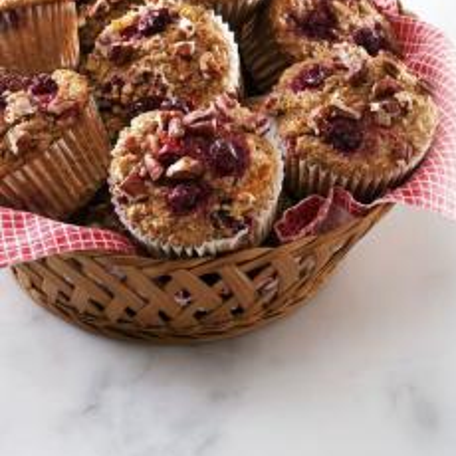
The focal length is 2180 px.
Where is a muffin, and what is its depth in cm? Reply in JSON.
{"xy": [197, 179], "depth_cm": 103.2}
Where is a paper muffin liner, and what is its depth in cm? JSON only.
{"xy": [217, 244], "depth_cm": 102.2}
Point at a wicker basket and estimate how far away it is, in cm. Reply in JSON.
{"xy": [187, 288], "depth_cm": 101.8}
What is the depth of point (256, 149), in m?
1.050
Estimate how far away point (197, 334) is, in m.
1.064
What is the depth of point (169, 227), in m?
1.020
